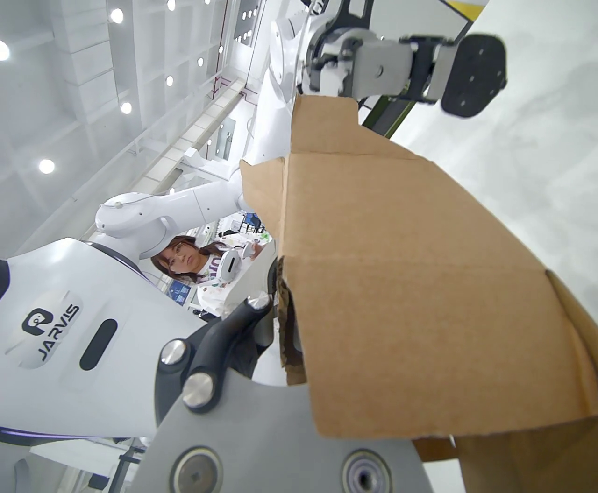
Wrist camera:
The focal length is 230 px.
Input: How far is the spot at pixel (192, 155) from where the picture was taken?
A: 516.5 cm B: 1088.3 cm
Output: A
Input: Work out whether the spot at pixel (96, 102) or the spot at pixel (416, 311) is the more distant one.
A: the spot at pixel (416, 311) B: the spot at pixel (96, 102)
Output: B
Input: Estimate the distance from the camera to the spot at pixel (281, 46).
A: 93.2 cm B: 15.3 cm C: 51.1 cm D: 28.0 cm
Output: D
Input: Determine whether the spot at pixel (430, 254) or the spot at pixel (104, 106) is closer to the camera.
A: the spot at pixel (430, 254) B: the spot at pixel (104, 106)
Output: A
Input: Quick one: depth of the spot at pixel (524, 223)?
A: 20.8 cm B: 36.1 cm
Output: A
